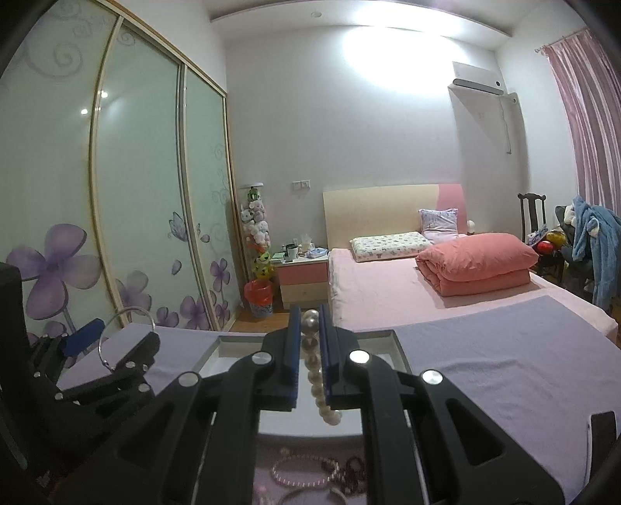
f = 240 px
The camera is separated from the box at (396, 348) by 13in.
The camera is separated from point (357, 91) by 77in.
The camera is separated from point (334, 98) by 78in.
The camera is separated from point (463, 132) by 76in.
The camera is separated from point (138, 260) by 39in.
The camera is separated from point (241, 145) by 85in.
